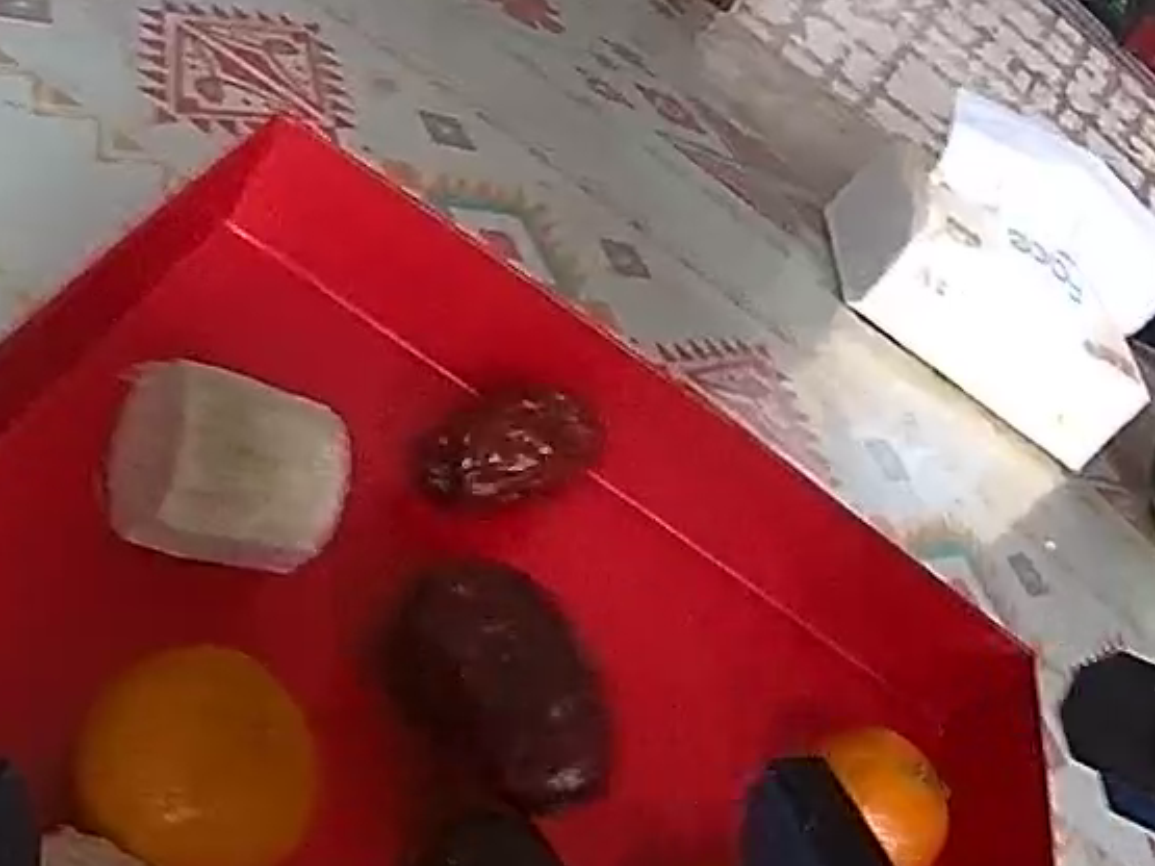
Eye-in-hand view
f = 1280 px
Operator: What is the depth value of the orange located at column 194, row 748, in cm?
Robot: 17 cm
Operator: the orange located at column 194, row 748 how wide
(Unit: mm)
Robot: 34 mm
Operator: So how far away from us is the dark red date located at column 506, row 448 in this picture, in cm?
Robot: 27 cm
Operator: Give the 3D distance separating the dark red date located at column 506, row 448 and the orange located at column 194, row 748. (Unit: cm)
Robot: 12 cm
